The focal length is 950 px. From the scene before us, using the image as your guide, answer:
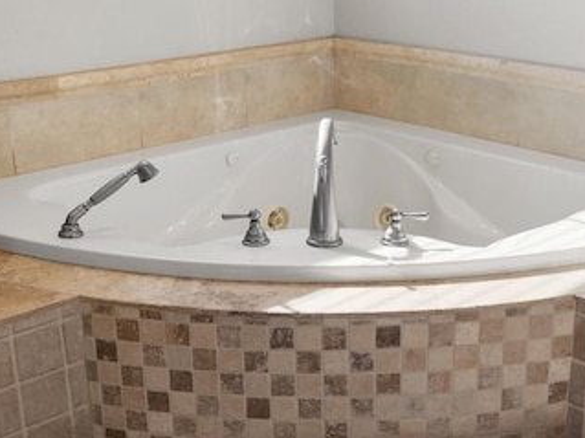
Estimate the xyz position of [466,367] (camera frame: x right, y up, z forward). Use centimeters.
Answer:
(33, -28, 179)

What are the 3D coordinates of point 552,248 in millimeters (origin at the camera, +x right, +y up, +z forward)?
(542, -61, 1946)

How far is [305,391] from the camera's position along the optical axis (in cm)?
179

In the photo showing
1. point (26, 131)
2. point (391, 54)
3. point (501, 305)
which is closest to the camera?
point (501, 305)

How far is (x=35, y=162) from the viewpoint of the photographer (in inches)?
103

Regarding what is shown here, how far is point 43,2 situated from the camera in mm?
2571

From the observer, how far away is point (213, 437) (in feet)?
6.05

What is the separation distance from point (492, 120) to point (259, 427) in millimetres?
1368

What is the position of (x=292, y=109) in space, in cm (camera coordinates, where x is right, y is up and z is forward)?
(0, 37, 317)

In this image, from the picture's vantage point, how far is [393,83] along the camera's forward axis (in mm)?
3068

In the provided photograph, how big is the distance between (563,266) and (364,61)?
4.66ft

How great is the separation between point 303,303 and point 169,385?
1.00ft

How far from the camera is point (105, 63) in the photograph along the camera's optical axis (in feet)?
8.93

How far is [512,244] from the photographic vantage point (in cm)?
199

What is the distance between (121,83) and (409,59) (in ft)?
2.97

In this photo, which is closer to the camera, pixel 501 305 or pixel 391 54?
pixel 501 305

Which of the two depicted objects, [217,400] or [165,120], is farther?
[165,120]

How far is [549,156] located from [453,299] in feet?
3.37

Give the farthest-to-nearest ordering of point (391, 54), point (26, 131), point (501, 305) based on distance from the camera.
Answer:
1. point (391, 54)
2. point (26, 131)
3. point (501, 305)

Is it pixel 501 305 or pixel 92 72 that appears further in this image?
pixel 92 72

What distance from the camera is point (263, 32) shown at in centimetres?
305

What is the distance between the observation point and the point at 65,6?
261cm

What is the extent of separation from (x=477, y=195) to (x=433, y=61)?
490 mm
